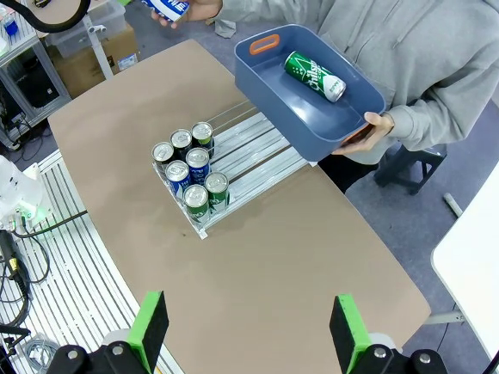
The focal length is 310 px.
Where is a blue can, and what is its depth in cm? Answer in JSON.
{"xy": [178, 175], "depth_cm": 65.5}
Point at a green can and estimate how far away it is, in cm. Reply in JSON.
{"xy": [300, 66], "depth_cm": 59.2}
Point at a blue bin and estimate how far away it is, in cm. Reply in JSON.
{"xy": [297, 120], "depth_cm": 52.9}
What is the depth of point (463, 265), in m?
0.760
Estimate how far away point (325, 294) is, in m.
0.720
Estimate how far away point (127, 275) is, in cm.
71.8
